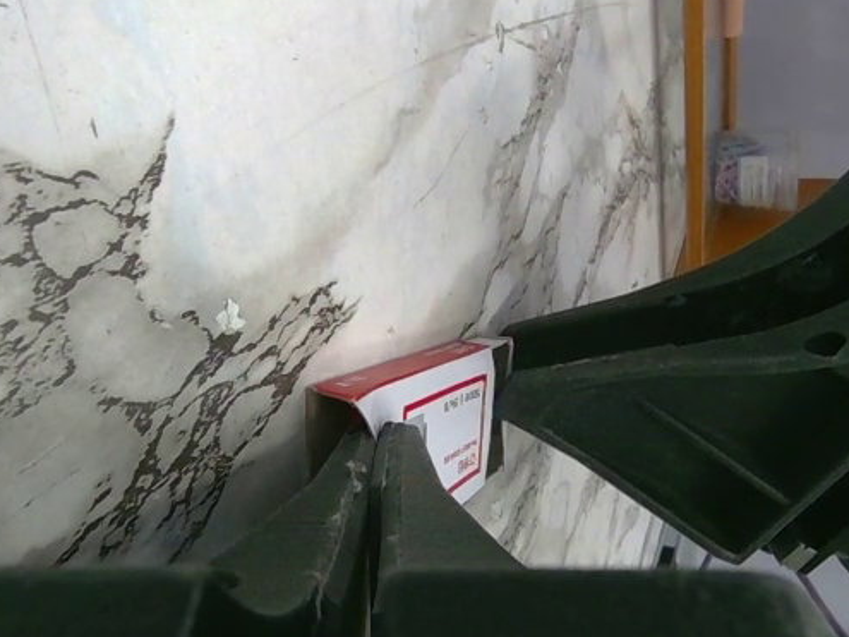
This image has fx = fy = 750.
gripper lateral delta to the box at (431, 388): right by 1 cm
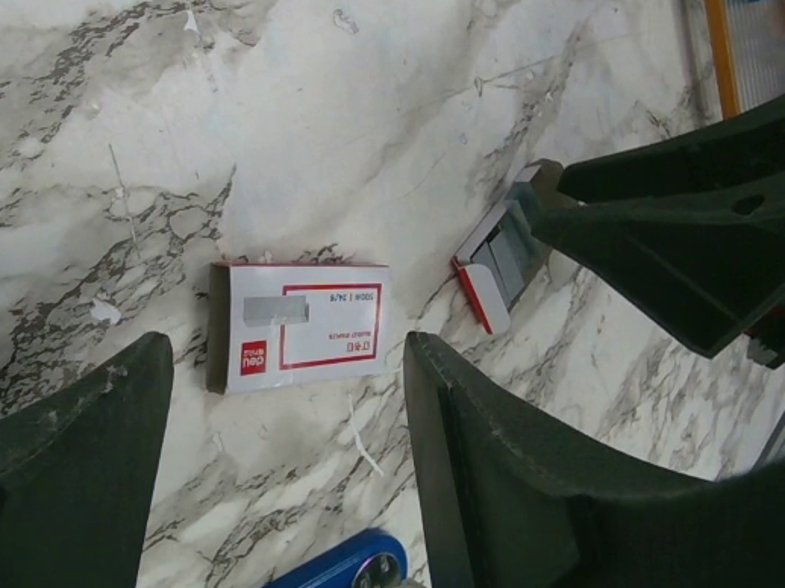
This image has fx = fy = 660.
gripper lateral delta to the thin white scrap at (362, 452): right by 2 cm
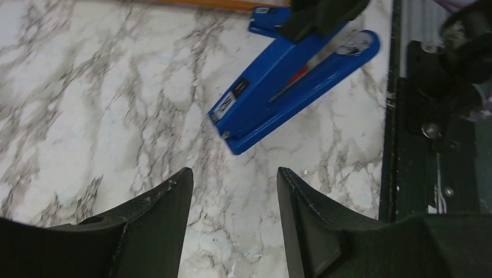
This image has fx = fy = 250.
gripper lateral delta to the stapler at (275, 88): right by 3 cm
